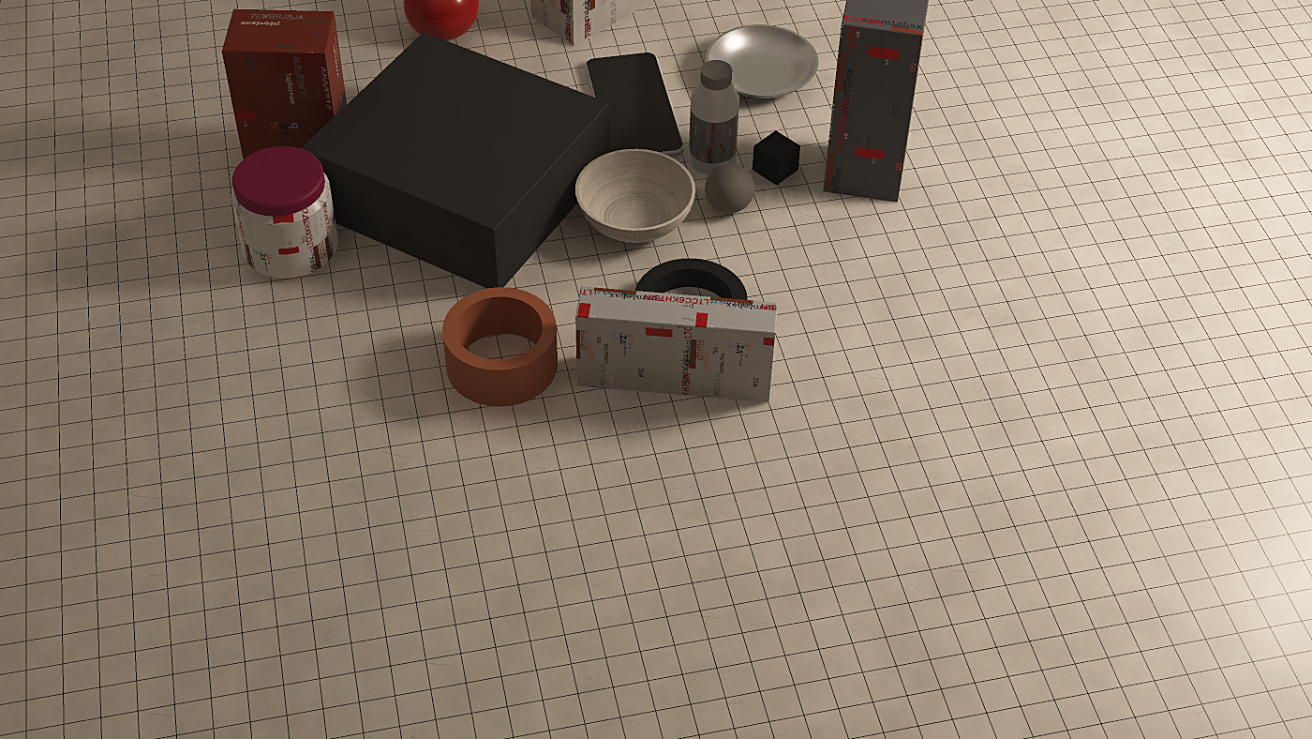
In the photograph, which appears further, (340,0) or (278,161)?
(340,0)

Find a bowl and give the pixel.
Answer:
[634, 194]

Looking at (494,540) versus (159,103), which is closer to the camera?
(494,540)

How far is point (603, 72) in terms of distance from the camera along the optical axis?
6.388ft

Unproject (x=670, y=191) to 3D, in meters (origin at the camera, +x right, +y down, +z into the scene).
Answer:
(0.014, -0.172, 1.817)

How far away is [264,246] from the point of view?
1.715 m

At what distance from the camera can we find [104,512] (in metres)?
1.565

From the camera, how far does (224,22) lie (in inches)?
79.00

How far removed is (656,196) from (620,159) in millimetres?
49

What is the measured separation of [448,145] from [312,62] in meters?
0.146

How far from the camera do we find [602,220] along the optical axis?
1750 mm

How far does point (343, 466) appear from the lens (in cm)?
160.2

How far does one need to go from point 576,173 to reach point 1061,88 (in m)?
0.533

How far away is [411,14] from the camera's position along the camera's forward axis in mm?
1952

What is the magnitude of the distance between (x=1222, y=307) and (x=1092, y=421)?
0.662ft

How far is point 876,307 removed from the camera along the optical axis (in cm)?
173.8

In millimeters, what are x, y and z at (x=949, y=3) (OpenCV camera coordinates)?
(321, -400, 2048)
